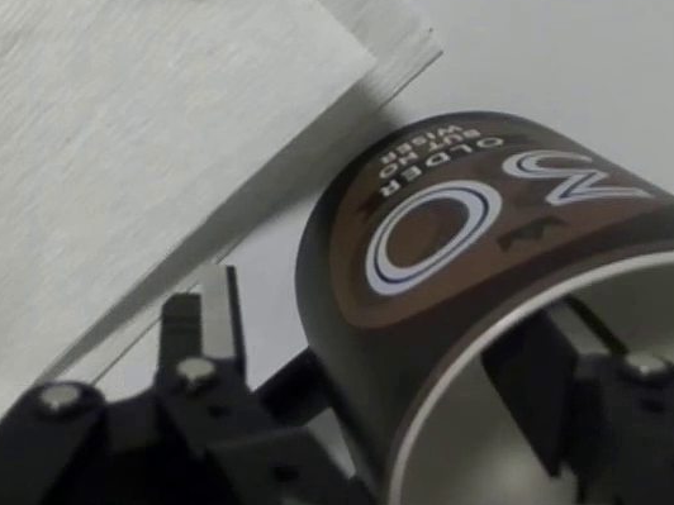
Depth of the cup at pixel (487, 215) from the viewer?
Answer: about 17.1 centimetres
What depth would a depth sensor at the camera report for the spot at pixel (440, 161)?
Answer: about 19.9 centimetres
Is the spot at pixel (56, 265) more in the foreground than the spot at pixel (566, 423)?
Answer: no
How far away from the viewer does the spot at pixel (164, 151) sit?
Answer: about 20.0 centimetres
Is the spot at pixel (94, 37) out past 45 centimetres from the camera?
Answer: no
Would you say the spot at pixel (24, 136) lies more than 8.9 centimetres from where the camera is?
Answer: yes
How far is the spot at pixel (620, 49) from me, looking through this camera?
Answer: about 23.3 centimetres
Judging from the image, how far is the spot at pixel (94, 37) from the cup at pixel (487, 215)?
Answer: about 9.4 centimetres
